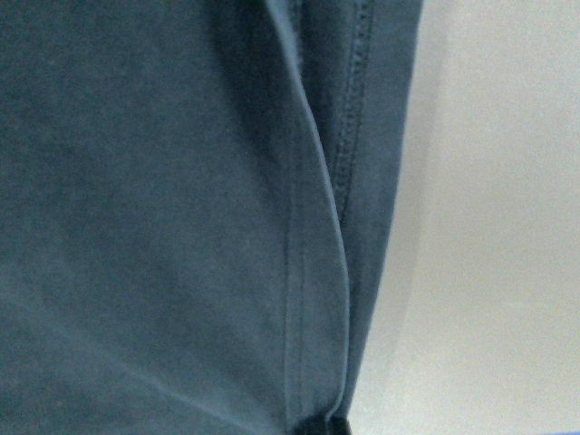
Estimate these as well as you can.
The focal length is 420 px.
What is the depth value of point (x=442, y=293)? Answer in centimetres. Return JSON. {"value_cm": 17.4}
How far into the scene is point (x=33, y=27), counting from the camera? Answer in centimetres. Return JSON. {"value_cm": 11.5}
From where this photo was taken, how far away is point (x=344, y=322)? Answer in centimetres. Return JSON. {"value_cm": 14.1}
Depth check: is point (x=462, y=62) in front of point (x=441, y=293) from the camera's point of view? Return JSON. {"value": true}
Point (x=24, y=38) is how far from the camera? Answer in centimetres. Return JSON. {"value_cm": 11.6}
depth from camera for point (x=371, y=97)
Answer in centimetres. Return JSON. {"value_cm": 12.9}
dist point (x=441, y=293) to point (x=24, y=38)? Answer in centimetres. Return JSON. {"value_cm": 17.0}
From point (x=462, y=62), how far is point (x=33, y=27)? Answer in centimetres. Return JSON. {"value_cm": 13.6}
